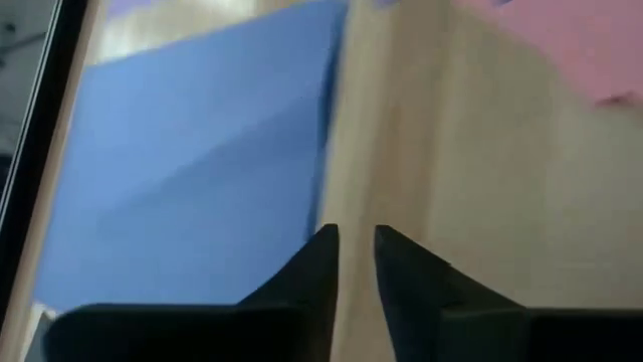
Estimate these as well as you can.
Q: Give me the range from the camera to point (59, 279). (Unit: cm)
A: It's roughly 28.5 cm from the lens.
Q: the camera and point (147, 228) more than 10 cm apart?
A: yes
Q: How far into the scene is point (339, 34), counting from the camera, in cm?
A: Maybe 18.0 cm.
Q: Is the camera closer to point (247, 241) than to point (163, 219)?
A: yes
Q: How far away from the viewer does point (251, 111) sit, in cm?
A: Point (251, 111) sits about 20.3 cm away.
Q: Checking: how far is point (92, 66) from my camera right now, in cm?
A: I'd say 32.7 cm.
